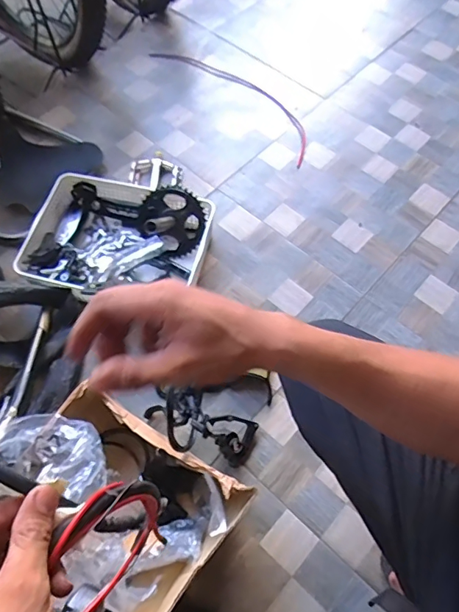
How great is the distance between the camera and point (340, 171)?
107.0 centimetres

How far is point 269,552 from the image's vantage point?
72.4 centimetres

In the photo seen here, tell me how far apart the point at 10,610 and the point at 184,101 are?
1.150m

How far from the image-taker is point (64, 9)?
3.815 feet

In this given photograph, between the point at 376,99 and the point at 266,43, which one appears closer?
the point at 376,99

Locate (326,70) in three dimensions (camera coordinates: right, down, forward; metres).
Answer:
(0.250, -0.607, 1.224)

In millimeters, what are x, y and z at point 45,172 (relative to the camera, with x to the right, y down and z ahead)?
(-399, -289, 1026)

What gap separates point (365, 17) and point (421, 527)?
4.508ft

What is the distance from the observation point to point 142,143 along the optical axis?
1117 millimetres

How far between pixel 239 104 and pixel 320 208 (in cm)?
36.4

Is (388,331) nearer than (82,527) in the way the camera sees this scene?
No

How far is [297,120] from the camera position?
1.151m

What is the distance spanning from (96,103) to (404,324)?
0.885 m

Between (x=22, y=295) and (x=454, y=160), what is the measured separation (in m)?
0.975

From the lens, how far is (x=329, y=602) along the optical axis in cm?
69.0

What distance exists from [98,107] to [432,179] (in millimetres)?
803

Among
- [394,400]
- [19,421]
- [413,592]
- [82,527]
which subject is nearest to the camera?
[82,527]

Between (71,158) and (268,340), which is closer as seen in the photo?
(268,340)

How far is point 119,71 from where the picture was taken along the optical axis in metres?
1.212

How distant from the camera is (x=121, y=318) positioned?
32.9 centimetres

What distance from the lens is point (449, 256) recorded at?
3.190ft

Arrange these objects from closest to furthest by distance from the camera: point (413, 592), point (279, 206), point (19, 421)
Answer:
point (413, 592)
point (19, 421)
point (279, 206)

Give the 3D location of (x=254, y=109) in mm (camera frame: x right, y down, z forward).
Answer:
(60, -481, 1163)
